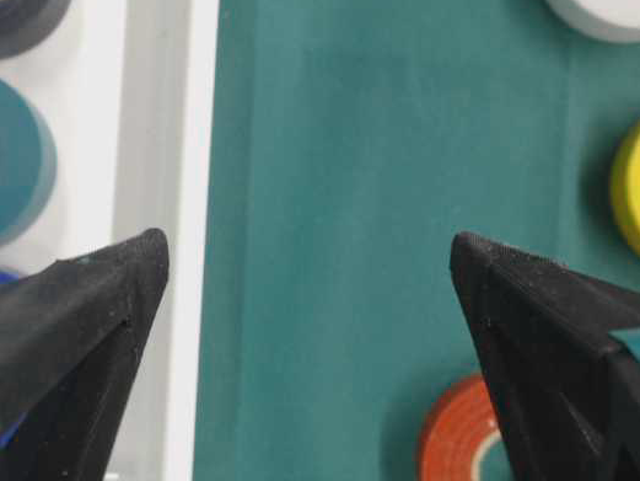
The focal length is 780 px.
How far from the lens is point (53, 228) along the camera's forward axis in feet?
1.00

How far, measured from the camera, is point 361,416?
0.31 meters

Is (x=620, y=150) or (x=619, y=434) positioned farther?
(x=620, y=150)

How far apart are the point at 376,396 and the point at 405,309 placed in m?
0.04

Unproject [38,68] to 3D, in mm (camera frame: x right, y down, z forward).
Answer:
(-113, -69, 308)

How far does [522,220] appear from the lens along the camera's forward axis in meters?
0.32

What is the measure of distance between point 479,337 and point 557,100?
0.20 metres

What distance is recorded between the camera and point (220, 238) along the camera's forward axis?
12.23 inches

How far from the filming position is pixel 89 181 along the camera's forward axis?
308 millimetres

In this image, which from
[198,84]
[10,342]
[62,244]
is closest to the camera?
[10,342]

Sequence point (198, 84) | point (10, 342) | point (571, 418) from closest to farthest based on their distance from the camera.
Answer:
point (10, 342), point (571, 418), point (198, 84)

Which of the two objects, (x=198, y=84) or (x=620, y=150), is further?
(x=620, y=150)

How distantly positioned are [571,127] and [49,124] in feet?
0.69

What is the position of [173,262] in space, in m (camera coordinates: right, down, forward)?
(-0.051, 0.008, 0.272)

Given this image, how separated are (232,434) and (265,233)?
3.15 inches

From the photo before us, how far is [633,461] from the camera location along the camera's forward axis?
0.10 metres

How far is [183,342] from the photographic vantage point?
0.880 ft

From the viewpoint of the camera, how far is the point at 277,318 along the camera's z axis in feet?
1.02

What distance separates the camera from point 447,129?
318mm

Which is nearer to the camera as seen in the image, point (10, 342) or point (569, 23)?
point (10, 342)

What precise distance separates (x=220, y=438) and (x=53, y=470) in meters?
0.19

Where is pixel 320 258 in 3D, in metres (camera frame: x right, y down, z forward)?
(0.000, 0.007, 0.312)

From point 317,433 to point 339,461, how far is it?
0.01 metres
